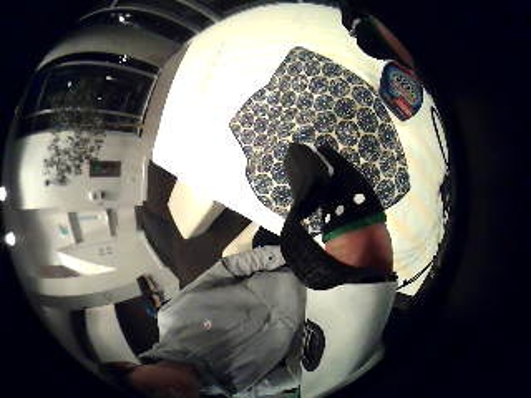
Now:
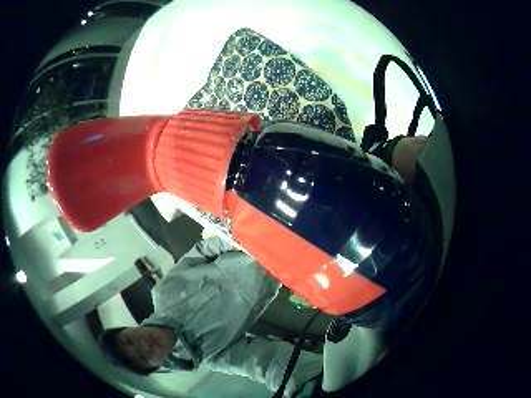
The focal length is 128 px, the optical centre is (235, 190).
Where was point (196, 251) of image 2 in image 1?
[222, 267]
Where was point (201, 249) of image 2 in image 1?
[228, 266]
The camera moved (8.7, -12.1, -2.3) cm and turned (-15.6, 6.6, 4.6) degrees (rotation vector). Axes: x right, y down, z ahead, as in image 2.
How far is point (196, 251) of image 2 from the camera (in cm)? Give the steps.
Same point in image 1: (222, 267)
Lens distortion: too large to triangulate
Estimated depth ≈ 57.2 cm
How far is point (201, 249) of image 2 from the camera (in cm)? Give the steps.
Same point in image 1: (228, 266)
Lens distortion: too large to triangulate
Estimated depth ≈ 58.3 cm
